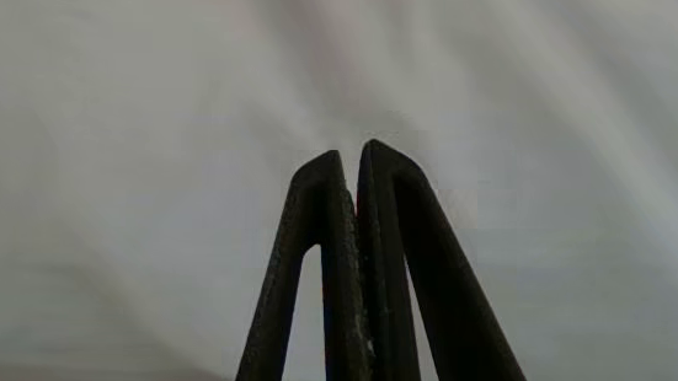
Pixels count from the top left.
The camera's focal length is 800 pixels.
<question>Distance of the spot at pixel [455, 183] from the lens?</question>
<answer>The z-distance from the camera to the spot at pixel [455, 183] is 351 millimetres.</answer>
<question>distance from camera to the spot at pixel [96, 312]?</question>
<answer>The distance from the camera to the spot at pixel [96, 312] is 388 millimetres.</answer>
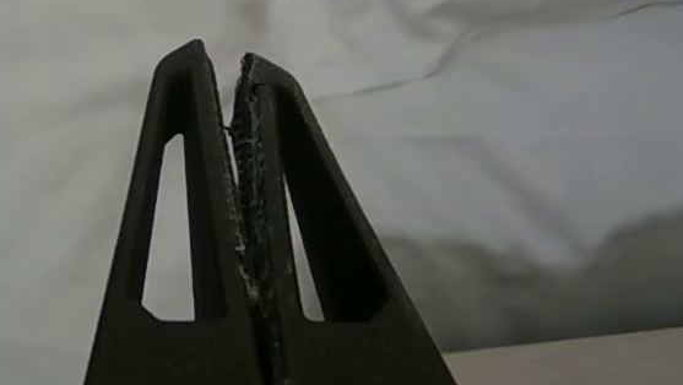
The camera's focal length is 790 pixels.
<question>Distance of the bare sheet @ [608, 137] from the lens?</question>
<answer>The z-distance from the camera to the bare sheet @ [608, 137] is 477 millimetres.</answer>
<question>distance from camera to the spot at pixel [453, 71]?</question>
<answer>The distance from the camera to the spot at pixel [453, 71] is 475 millimetres.</answer>
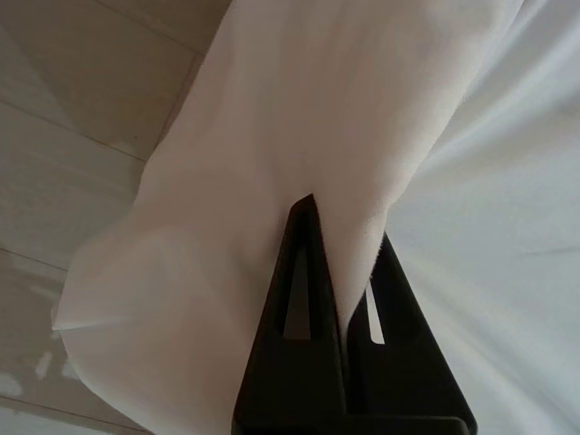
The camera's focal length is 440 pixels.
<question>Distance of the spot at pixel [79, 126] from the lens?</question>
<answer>The z-distance from the camera to the spot at pixel [79, 126] is 647 millimetres.</answer>
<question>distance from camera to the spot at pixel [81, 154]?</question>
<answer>The distance from the camera to the spot at pixel [81, 154] is 648 millimetres.</answer>
